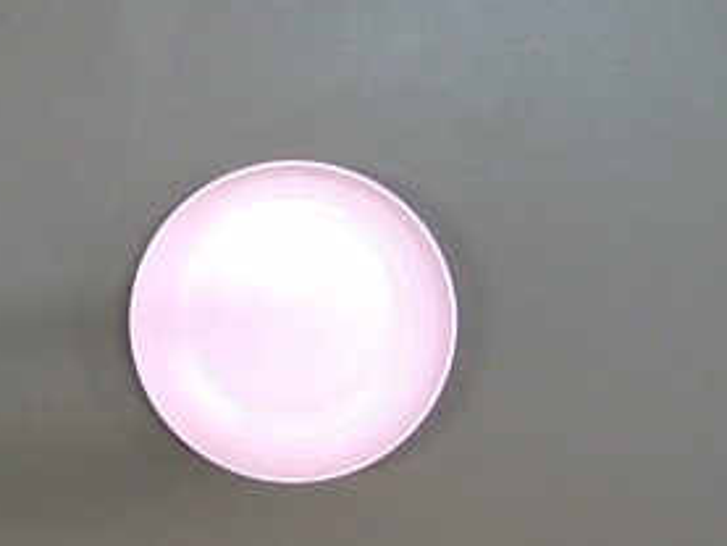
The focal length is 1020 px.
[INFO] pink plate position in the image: 292,321
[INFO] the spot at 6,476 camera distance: 0.631 metres
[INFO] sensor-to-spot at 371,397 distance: 0.629 metres
